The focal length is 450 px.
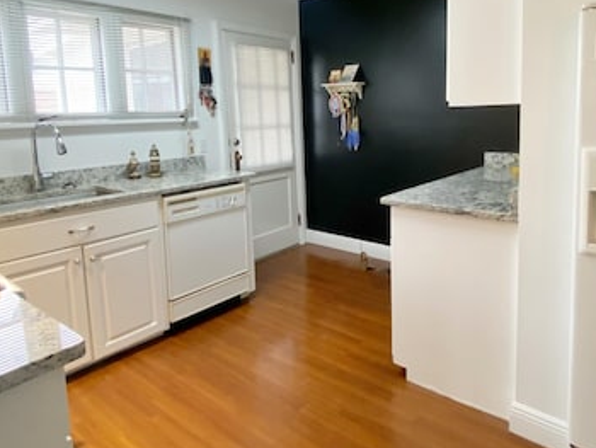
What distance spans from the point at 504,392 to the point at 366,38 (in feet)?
9.43

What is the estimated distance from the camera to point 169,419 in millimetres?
2150

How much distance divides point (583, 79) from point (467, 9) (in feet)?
1.93

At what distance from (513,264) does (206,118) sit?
8.53 ft

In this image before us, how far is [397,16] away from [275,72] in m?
1.24

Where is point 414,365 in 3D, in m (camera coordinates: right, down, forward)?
(0.58, 0.67, 2.27)

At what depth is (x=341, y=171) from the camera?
4.19m

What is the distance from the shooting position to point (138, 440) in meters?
2.04

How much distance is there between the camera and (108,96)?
2.99 m

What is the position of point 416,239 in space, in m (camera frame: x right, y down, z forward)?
(0.56, 0.06, 2.11)

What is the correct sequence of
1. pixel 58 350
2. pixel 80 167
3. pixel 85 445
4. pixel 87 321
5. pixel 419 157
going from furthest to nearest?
1. pixel 419 157
2. pixel 80 167
3. pixel 87 321
4. pixel 85 445
5. pixel 58 350

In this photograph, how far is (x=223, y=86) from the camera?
144 inches

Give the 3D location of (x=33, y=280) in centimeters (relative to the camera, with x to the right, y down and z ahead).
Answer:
(-123, 24, 225)

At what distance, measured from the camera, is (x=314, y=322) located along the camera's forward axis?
9.69ft

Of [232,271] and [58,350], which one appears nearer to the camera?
[58,350]

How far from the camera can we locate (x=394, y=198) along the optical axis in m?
2.12

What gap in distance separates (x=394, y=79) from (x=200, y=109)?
1.60m

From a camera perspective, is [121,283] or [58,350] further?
[121,283]

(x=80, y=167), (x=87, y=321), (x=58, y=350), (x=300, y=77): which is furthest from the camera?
(x=300, y=77)

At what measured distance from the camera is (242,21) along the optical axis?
12.1 feet

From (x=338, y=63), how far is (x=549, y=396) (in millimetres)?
3099

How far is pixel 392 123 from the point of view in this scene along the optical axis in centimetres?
368

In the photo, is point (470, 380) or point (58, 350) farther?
point (470, 380)
